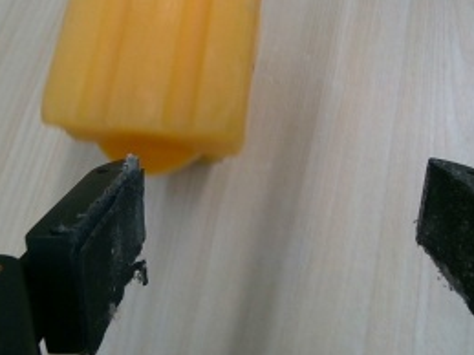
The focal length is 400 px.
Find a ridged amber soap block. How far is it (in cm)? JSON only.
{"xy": [149, 86], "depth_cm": 13.7}
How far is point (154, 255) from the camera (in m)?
0.21
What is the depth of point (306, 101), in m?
0.22
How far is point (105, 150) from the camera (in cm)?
14.9
